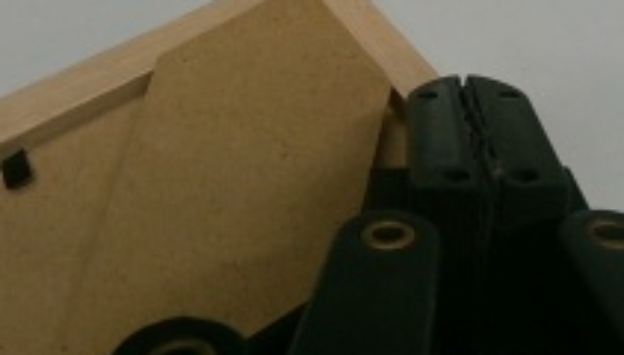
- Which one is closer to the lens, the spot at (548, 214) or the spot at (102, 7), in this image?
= spot at (548, 214)
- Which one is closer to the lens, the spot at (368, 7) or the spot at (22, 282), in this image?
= spot at (22, 282)
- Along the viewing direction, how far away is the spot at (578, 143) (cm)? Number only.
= 14.1
